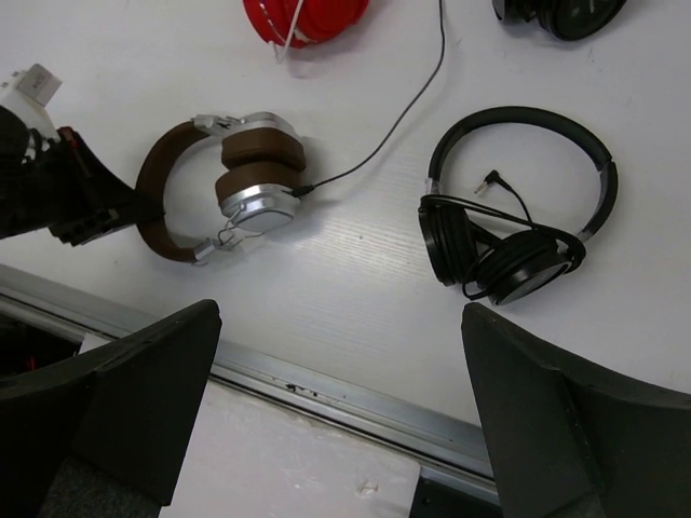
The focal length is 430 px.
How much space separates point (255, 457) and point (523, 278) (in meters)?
0.30

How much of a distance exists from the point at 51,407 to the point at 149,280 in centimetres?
45.5

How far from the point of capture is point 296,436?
1.308 ft

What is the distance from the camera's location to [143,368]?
0.317 ft

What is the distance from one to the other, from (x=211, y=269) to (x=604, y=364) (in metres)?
0.38

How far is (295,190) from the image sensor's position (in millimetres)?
401

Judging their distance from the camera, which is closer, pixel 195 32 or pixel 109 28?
pixel 195 32

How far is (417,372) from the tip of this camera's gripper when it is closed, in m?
0.26

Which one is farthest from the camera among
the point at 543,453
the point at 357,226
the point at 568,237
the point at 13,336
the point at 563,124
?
the point at 13,336

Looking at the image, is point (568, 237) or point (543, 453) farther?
point (568, 237)

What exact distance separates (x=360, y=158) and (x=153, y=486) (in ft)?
1.17

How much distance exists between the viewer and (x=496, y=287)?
314 millimetres

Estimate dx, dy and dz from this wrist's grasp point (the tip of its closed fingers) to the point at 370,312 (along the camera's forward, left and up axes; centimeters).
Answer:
(25.1, -2.1, -3.4)

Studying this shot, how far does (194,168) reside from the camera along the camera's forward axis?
0.48 m

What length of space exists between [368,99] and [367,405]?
0.975ft

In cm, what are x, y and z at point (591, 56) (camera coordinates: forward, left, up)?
(36.6, -20.6, 17.4)

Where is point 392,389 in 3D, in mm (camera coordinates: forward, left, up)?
(386, -34, -121)

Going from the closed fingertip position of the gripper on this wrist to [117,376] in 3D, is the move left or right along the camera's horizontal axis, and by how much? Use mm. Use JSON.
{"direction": "left", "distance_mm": 43}

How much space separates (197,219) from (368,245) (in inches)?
7.97

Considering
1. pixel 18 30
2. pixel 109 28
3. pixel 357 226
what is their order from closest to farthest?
pixel 357 226 → pixel 109 28 → pixel 18 30

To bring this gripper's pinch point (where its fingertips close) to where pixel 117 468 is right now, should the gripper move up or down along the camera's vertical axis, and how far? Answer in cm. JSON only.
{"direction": "down", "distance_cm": 2.5}

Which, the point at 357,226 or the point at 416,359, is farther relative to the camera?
the point at 357,226

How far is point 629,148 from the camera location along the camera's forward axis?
0.35 m

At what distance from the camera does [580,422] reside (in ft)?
0.23

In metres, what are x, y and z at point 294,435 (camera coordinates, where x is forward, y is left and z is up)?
(0.400, 0.058, -0.170)

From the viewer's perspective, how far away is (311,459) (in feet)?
1.29

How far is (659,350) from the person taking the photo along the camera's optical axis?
0.33 m
